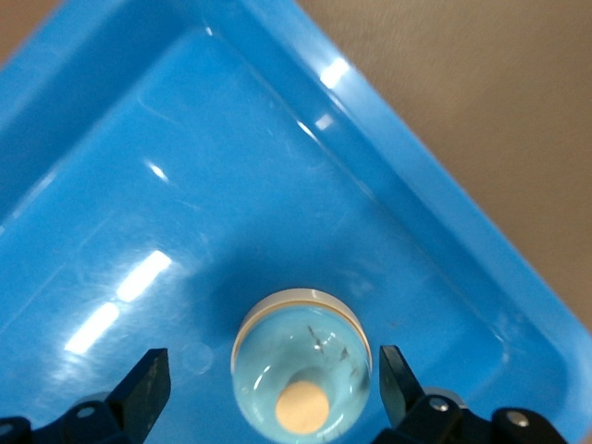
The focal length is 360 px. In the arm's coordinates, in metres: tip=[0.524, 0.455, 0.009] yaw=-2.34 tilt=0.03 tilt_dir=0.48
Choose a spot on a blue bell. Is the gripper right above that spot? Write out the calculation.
Blue bell: at (301, 365)
Where the gripper would land: (274, 353)
Offset right in the image ≈ 0.012 m
Offset up in the image ≈ 0.008 m (measured in the arm's xy plane; from this camera angle, the point appears below the landing spot)
Image right, in the arm's axes = (cos(yaw), sin(yaw)) = (cos(-2.34), sin(-2.34)) = (-0.696, -0.718)
Image up, in the arm's axes = (-sin(yaw), cos(yaw)) = (0.718, -0.696)
Move = offset right × image right + offset up × image up = 0.012 × (-0.696, -0.718) + 0.008 × (0.718, -0.696) = (-0.003, -0.014) m
New position = tip + move = (0.524, 0.455) + (-0.003, -0.014) = (0.521, 0.441) m
Distance to move = √((-0.003)² + (-0.014)²) = 0.014 m
Lined up (within 0.02 m)? 0.014 < 0.02, so yes
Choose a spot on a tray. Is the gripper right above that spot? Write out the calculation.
Tray: at (186, 185)
Where the gripper would land: (274, 353)
Offset right in the image ≈ -0.040 m
Offset up in the image ≈ 0.077 m
Image right, in the arm's axes = (cos(yaw), sin(yaw)) = (cos(-2.34), sin(-2.34)) = (-0.696, -0.718)
Image up, in the arm's axes = (-sin(yaw), cos(yaw)) = (0.718, -0.696)
Move = offset right × image right + offset up × image up = -0.040 × (-0.696, -0.718) + 0.077 × (0.718, -0.696) = (0.083, -0.025) m
New position = tip + move = (0.524, 0.455) + (0.083, -0.025) = (0.607, 0.430) m
Distance to move = √(0.083² + (-0.025)²) = 0.087 m
Lined up (within 0.02 m)? 0.087 ≥ 0.02, so no
